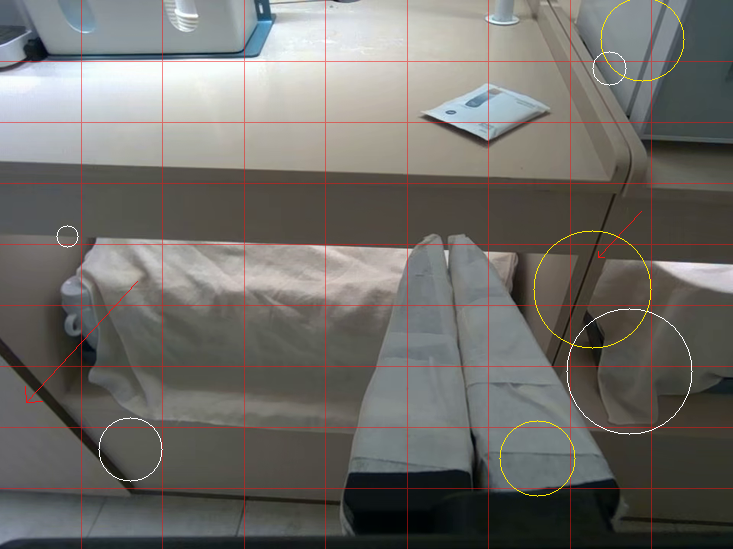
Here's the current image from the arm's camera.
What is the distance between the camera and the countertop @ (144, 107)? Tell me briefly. Measured from the camera, the countertop @ (144, 107) is 620 millimeters away.
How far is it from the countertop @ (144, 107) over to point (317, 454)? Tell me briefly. Going straight from the countertop @ (144, 107) to point (317, 454) covers 662 millimeters.
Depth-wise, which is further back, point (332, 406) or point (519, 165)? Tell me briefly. Of the two, point (332, 406) and point (519, 165), the farther is point (332, 406).
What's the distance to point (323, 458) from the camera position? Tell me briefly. The estimated depth of point (323, 458) from the camera is 970 millimeters.
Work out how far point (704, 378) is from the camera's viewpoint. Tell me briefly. The camera is separated from point (704, 378) by 806 millimeters.
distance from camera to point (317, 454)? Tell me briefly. Point (317, 454) lies at roughly 954 millimeters from the camera.
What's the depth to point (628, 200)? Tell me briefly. Measured from the camera, point (628, 200) is 490 millimeters away.
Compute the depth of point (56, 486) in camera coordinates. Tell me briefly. Along the camera's viewing axis, point (56, 486) is 1152 millimeters out.
